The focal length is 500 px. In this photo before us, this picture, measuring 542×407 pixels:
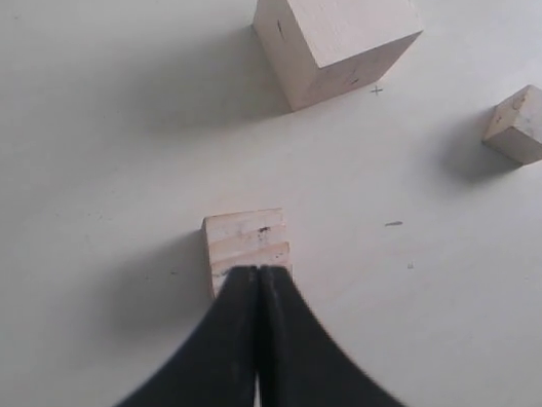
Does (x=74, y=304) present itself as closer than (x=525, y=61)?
Yes

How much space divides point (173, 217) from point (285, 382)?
28.7 cm

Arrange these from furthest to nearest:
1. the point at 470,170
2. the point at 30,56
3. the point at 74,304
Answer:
the point at 470,170, the point at 30,56, the point at 74,304

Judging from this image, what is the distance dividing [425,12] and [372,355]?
0.275 metres

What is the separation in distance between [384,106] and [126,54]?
20.1 centimetres

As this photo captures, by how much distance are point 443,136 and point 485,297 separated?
12.3 centimetres

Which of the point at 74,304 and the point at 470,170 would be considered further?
the point at 470,170

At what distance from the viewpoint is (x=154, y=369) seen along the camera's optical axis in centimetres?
33.2

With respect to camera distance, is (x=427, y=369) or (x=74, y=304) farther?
(x=427, y=369)

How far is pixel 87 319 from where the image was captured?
0.331m

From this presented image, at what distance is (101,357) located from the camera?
1.076ft

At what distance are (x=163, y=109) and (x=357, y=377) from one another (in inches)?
12.52

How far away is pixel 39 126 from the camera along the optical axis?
34.9 centimetres

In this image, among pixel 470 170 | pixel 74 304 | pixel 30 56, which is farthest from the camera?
pixel 470 170

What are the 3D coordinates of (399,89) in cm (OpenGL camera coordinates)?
(10.2, 9.0, -40.0)

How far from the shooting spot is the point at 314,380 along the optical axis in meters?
0.074

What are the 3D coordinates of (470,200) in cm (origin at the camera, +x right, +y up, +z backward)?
(15.2, 0.2, -39.2)

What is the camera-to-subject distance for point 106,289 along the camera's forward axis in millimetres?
336

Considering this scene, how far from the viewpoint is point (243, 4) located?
39.2 cm

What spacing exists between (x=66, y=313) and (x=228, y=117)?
0.173m

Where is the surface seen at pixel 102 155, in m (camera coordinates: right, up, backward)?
(-0.119, 0.034, -0.352)

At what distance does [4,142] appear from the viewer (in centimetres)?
34.3

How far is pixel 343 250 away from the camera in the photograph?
14.48 inches
